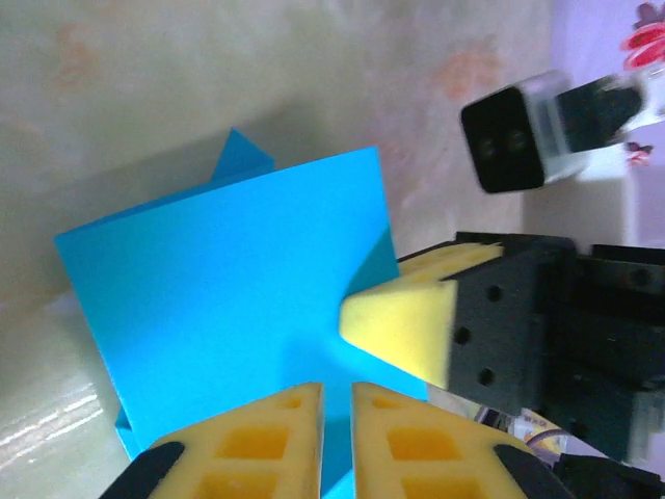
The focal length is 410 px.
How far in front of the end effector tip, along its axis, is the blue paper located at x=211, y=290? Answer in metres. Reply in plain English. The approach-axis offset between the TCP and the blue paper located at x=211, y=290 is 0.025 metres.
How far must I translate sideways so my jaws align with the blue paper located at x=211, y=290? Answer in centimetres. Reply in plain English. To line the gripper up with the blue paper located at x=211, y=290, it needs to move 3.6 centimetres left.
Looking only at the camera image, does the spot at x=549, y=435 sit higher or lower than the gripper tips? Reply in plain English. In the camera image, the spot at x=549, y=435 appears lower than the gripper tips.
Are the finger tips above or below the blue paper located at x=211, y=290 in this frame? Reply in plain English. In the frame, the finger tips are below the blue paper located at x=211, y=290.
